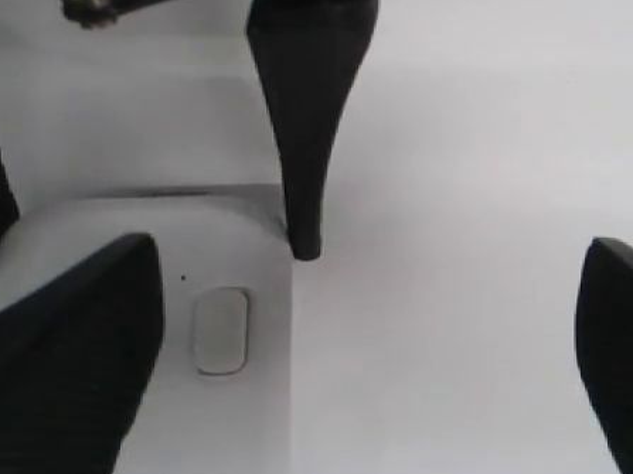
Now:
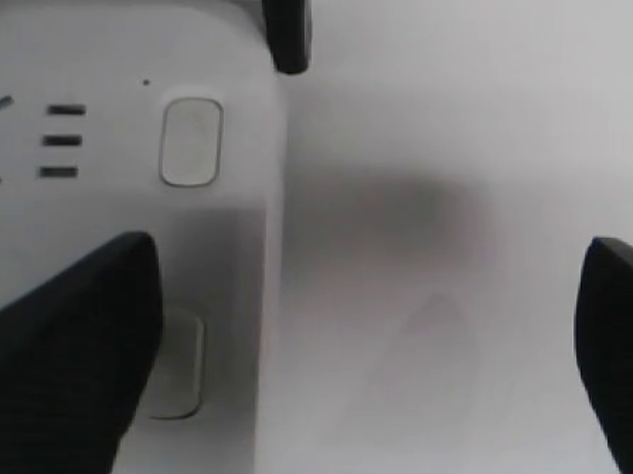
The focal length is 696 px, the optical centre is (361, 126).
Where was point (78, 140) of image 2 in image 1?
hidden
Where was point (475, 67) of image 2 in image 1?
[467, 244]
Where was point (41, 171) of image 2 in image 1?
hidden
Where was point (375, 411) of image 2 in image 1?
out of view
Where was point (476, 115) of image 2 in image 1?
[471, 289]
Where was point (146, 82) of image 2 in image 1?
[183, 278]
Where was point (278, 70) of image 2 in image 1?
[296, 258]
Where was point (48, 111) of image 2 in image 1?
hidden
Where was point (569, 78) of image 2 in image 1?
[551, 253]
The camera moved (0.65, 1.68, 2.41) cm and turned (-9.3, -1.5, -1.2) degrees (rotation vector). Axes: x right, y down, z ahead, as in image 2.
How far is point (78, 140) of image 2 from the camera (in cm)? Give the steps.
Match in image 1: hidden, so can't triangulate
Depth by eye ≈ 13.9 cm
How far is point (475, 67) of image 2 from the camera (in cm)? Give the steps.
Match in image 1: (467, 244)
Lens distortion: small
Corrected for the turn = (467, 244) rotated by (9.3, 1.5, 1.2) degrees = (483, 133)
Disparity in y = 133 − 67 = 66 px
Pixels from centre = 133 − 126 = 7 px
Depth = (focal length × move down − pixels from centre × move ahead) / disparity = (696 × 1.68 − 7 × 2.41) / 66 = (1169.28 − 16.87) / 66 = 1152.41 / 66 = 17.5 cm
